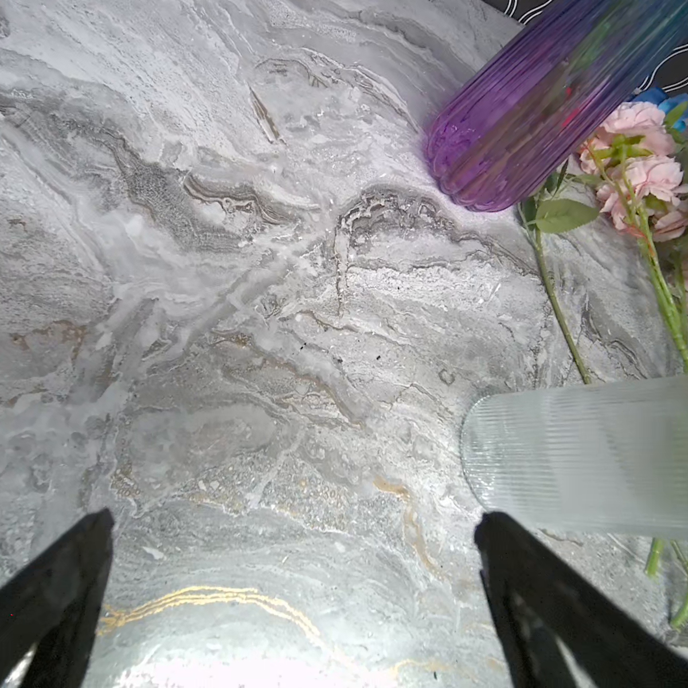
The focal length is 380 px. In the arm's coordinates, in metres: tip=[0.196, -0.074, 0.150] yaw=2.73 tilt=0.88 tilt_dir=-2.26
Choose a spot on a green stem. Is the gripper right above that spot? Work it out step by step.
Green stem: at (538, 242)
Spot straight below the gripper: (217, 510)
Gap right in the image ≈ 0.290 m
Gap up in the image ≈ 0.212 m
Image right, in the arm's axes = (cos(yaw), sin(yaw)) = (cos(2.73), sin(2.73)) = (-0.916, 0.400)
Image up, in the arm's axes = (-sin(yaw), cos(yaw)) = (-0.400, -0.916)
Move = gap right × image right + gap up × image up = 0.290 × (-0.916, 0.400) + 0.212 × (-0.400, -0.916) = (-0.350, -0.078) m
New position = tip + move = (0.196, -0.074) + (-0.350, -0.078) = (-0.154, -0.152) m
Length of the move = √((-0.350)² + (-0.078)²) = 0.359 m
Lined up (within 0.02 m)? 0.359 ≥ 0.02, so no
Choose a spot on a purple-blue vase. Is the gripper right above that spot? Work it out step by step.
Purple-blue vase: at (591, 49)
Spot straight below the gripper: (217, 510)
Gap right in the image ≈ 0.195 m
Gap up in the image ≈ 0.245 m
Image right, in the arm's axes = (cos(yaw), sin(yaw)) = (cos(2.73), sin(2.73)) = (-0.916, 0.400)
Image up, in the arm's axes = (-sin(yaw), cos(yaw)) = (-0.400, -0.916)
Move = gap right × image right + gap up × image up = 0.195 × (-0.916, 0.400) + 0.245 × (-0.400, -0.916) = (-0.277, -0.146) m
New position = tip + move = (0.196, -0.074) + (-0.277, -0.146) = (-0.081, -0.220) m
Length of the move = √((-0.277)² + (-0.146)²) = 0.313 m
Lined up (within 0.02 m)? 0.313 ≥ 0.02, so no
